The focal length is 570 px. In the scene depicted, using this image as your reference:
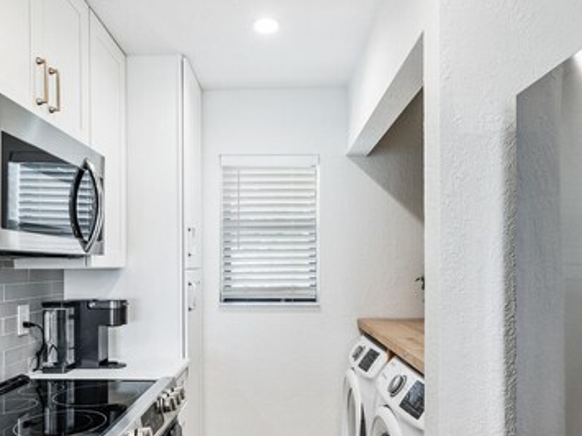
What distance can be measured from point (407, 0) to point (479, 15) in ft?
1.40

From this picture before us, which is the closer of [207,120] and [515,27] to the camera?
[515,27]

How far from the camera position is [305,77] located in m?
3.34

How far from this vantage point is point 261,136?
11.6 feet

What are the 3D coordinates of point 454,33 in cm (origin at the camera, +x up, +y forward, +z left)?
(43, 139, -39)

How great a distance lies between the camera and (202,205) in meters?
3.50

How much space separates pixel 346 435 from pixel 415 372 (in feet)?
4.73

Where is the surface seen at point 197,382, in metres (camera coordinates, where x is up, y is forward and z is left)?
(-0.95, 3.24, 0.54)

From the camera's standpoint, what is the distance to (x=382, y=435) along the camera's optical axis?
213 centimetres

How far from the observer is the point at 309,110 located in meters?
3.56

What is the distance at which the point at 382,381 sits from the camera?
226 cm

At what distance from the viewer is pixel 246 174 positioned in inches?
140

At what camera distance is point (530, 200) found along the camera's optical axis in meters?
1.22

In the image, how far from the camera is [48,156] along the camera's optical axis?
1.66 meters

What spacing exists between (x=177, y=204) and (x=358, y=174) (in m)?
1.21

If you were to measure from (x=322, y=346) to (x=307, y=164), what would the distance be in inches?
44.1

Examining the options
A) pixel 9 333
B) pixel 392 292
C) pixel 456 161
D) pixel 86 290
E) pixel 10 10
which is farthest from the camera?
pixel 392 292

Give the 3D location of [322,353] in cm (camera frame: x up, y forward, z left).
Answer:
(-83, 350, -19)

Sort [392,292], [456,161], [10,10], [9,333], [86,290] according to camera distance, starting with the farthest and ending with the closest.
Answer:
[392,292], [86,290], [9,333], [10,10], [456,161]

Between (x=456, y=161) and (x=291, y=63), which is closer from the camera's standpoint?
(x=456, y=161)

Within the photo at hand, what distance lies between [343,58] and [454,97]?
1718 millimetres

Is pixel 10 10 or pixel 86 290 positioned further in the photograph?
pixel 86 290

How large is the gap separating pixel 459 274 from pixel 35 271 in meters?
1.91
